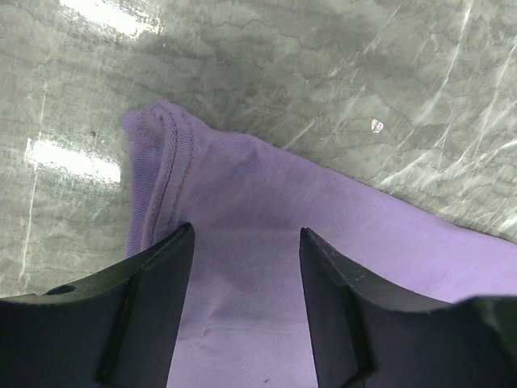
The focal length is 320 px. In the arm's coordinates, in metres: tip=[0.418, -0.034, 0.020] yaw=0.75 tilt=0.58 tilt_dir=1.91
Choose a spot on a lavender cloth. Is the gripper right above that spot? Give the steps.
Lavender cloth: pixel (246, 194)
Spot straight below the gripper: (241, 226)
Offset right in the picture ≈ 0.002 m
Offset up in the picture ≈ 0.018 m
Picture right, in the arm's axes = (cos(yaw), sin(yaw)) = (cos(0.75), sin(0.75)) = (0.732, 0.682)
Picture up, in the arm's axes = (-sin(yaw), cos(yaw)) = (-0.682, 0.732)
Move = offset right × picture right + offset up × picture up = 0.002 × (0.732, 0.682) + 0.018 × (-0.682, 0.732) = (-0.011, 0.015) m
New position = tip + move = (0.418, -0.034) + (-0.011, 0.015) = (0.407, -0.019) m
Length of the move = √((-0.011)² + 0.015²) = 0.019 m
Lined up (within 0.02 m)? 0.019 < 0.02, so yes
